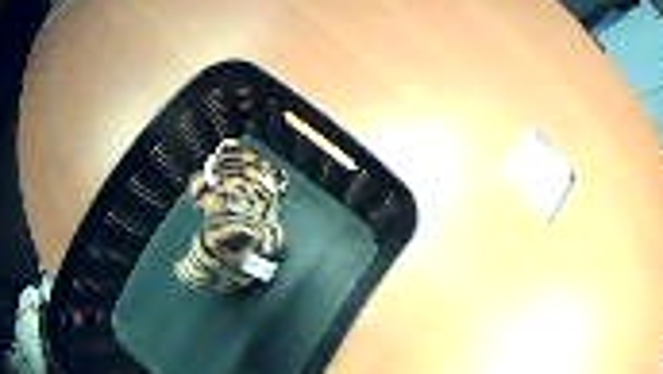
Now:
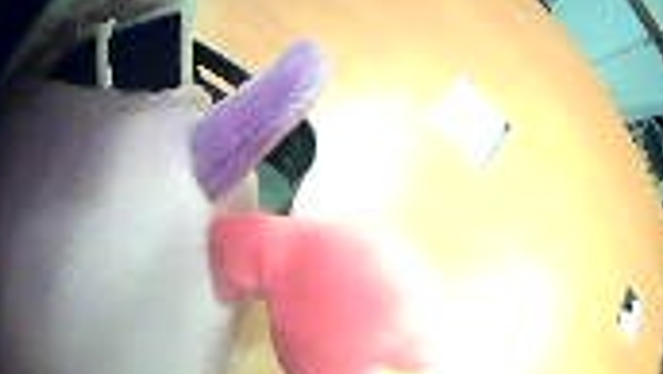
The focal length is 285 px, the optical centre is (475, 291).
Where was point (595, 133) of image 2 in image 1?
[652, 176]
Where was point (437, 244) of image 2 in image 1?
[506, 293]
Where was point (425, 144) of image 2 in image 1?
[498, 195]
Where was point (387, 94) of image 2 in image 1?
[463, 143]
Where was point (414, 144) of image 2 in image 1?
[488, 195]
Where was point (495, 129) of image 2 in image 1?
[562, 179]
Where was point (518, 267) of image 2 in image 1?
[577, 315]
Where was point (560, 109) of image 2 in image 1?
[618, 155]
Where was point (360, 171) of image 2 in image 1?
[439, 221]
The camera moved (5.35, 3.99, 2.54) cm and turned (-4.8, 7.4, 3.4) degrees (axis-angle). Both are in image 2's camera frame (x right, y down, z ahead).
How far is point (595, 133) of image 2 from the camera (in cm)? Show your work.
In image 1: (652, 176)
Lens distortion: too large to triangulate
Estimated depth ≈ 83.0 cm
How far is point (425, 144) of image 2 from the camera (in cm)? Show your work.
In image 1: (498, 195)
Lens distortion: too large to triangulate
Estimated depth ≈ 46.2 cm
